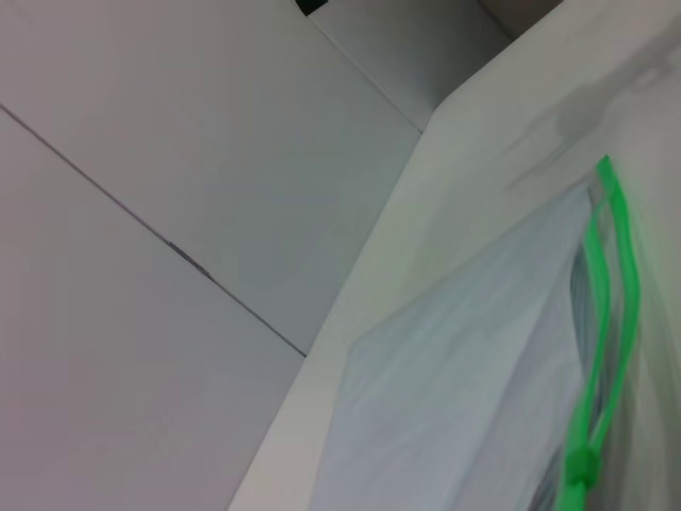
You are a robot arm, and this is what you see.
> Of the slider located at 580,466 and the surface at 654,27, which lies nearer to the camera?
The slider located at 580,466.
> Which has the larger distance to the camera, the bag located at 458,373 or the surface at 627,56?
The surface at 627,56.
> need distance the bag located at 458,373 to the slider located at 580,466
Roughly 0.126 m.
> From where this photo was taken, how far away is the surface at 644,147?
Roughly 0.377 m.
